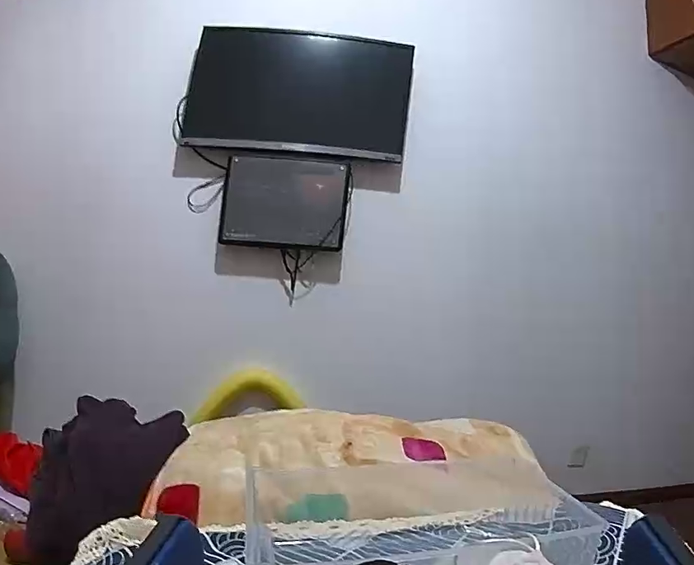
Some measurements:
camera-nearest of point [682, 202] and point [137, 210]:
Point [137, 210]
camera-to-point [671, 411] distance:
1.9 m
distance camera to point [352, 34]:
1.7 m
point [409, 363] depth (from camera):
1.7 m
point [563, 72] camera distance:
1.8 m
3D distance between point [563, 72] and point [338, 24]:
0.9 m
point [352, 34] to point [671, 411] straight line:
2.0 m
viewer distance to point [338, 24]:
1.6 m
